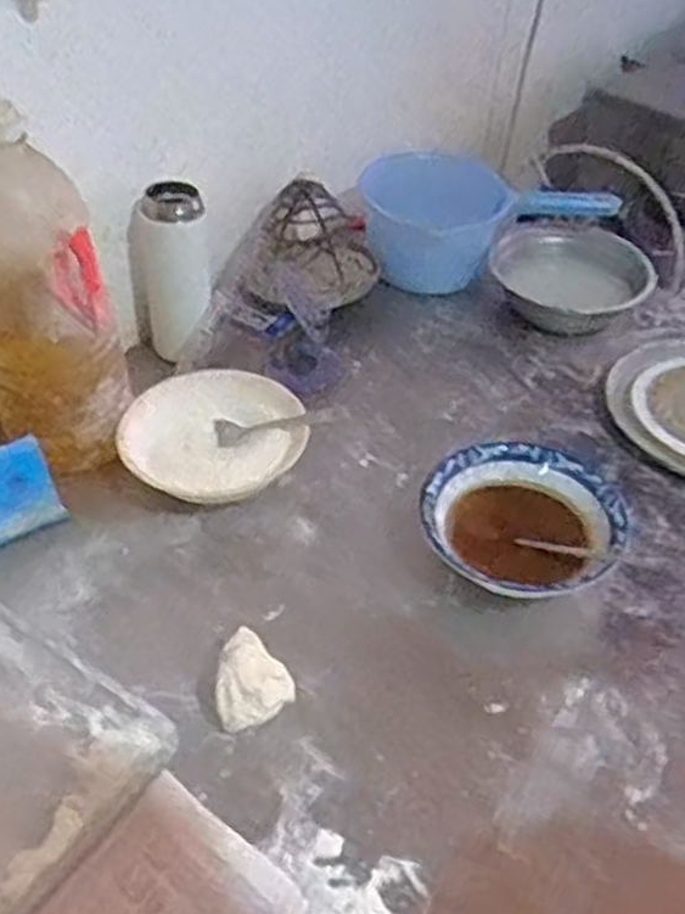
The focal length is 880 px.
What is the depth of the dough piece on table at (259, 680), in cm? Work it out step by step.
Edge pixels: (242, 626), (242, 731)
Actual size ≈ 7.8 cm
Size in pixels = 731 - 626 = 105 px
Depth = focal length × actual size / size in pixels = 880 × 7.8 / 105 = 65.4 cm
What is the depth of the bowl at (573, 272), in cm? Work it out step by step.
Edge pixels: (488, 266), (656, 286)
Actual size ≈ 21.2 cm
Size in pixels = √((656 - 488)² + (286 - 266)²) = 169 px
Depth = focal length × actual size / size in pixels = 880 × 21.2 / 169 = 110.4 cm
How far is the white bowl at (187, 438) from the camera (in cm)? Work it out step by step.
Edge pixels: (115, 437), (310, 437)
Actual size ≈ 18.2 cm
Size in pixels = 310 - 115 = 195 px
Depth = focal length × actual size / size in pixels = 880 × 18.2 / 195 = 82.1 cm
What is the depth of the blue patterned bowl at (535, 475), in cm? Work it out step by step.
Edge pixels: (419, 518), (633, 519)
Actual size ≈ 18.6 cm
Size in pixels = √((633 - 419)² + (519 - 518)²) = 214 px
Depth = focal length × actual size / size in pixels = 880 × 18.6 / 214 = 76.5 cm
